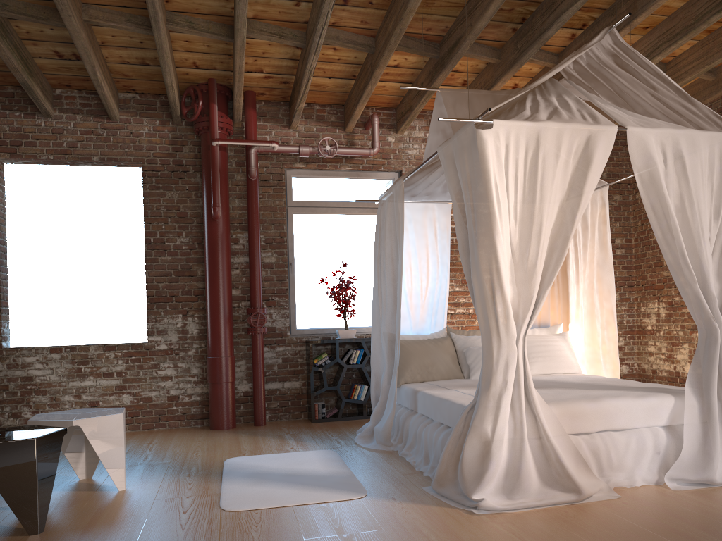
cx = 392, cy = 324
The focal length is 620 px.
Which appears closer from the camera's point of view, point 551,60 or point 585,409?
point 585,409

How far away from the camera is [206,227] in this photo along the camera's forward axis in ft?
20.1

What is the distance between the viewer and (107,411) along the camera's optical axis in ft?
13.4

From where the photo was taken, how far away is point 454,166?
3.77 metres

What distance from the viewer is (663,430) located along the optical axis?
3.81m

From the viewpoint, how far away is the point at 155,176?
246 inches

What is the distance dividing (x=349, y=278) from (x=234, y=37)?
8.46 feet

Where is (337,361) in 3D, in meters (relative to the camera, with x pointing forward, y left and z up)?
(6.42, 0.56, -0.38)

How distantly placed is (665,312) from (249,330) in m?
4.67

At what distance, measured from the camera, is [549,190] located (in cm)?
346

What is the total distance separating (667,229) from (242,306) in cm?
424

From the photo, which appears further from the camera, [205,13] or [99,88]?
[99,88]

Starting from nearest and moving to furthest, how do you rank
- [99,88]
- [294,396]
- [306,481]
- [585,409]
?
[585,409] < [306,481] < [99,88] < [294,396]

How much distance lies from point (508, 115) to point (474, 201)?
2.57ft

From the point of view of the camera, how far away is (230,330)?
6.18m

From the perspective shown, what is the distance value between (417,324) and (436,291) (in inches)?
13.7

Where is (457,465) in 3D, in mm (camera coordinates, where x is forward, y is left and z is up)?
(3513, -376, -801)

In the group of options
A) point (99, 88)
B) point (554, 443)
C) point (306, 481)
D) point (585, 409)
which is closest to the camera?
point (554, 443)

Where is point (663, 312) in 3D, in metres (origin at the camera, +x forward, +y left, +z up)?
(7.19, -3.13, 0.14)

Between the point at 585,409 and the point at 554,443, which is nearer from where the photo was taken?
the point at 554,443

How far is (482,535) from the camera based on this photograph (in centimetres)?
290

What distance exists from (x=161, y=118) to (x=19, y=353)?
2678mm

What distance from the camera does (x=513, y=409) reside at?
11.4 feet
